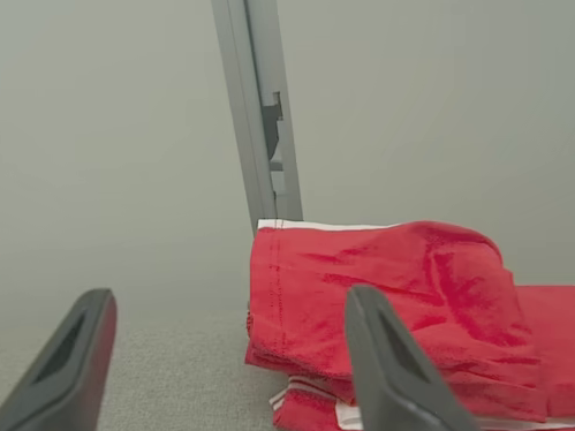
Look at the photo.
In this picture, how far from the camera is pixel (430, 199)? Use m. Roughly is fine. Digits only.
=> 0.76
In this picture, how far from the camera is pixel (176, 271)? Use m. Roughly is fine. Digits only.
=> 0.79
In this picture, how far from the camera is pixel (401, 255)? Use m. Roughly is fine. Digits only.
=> 0.37
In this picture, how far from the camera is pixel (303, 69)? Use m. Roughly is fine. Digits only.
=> 0.72
